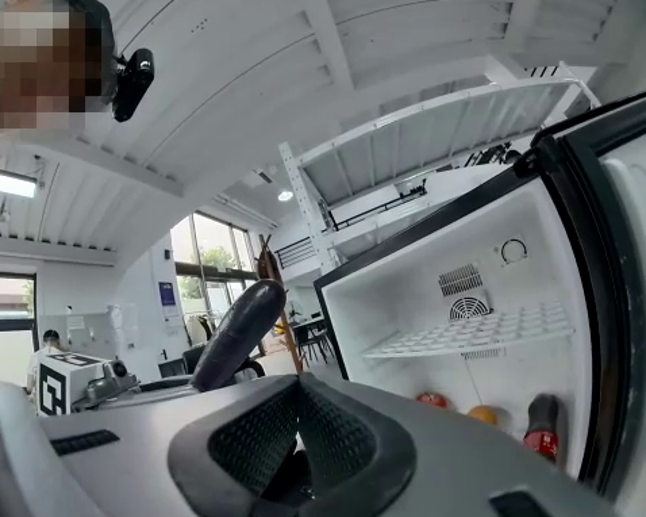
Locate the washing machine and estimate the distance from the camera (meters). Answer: I can't spot any washing machine.
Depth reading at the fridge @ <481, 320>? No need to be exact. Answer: Looks like 0.3 metres.
